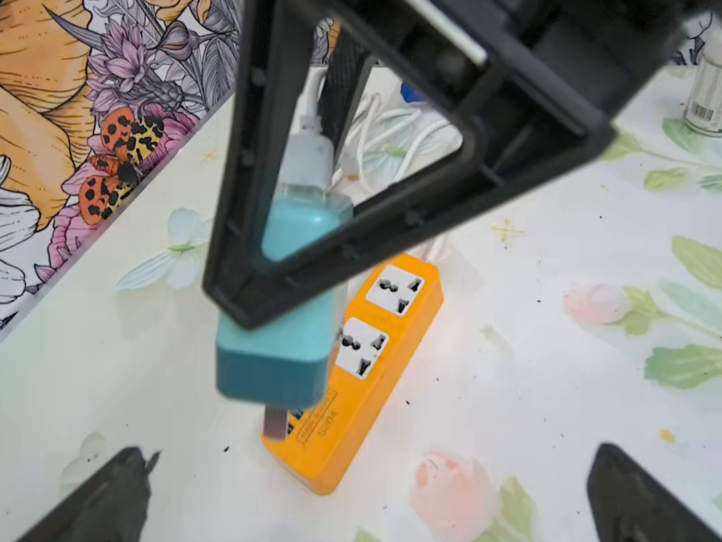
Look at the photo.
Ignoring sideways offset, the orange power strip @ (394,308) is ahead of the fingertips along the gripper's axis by 0.201 m.
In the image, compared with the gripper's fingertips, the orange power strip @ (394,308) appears higher.
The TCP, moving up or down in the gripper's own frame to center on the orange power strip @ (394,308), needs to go 0.113 m down.
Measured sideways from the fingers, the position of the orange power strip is 0.014 m to the right.
